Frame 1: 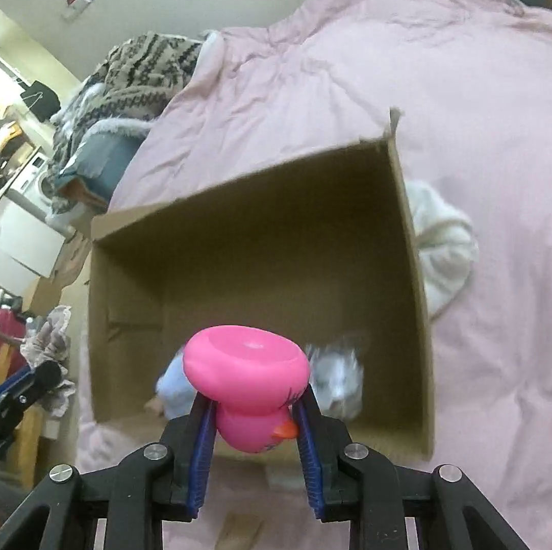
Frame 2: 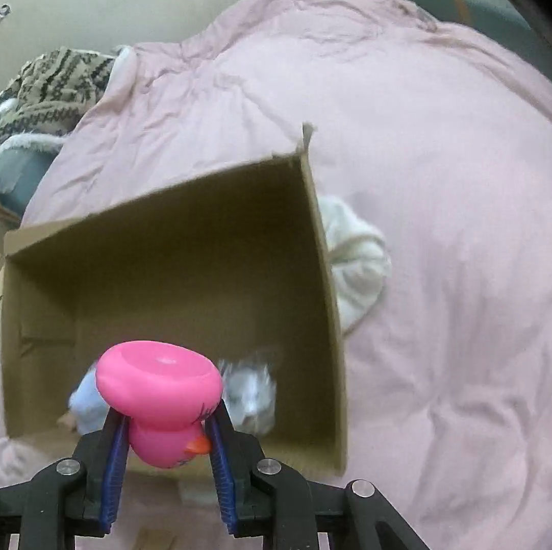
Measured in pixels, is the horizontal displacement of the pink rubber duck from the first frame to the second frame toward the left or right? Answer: Left
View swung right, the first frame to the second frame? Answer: Yes
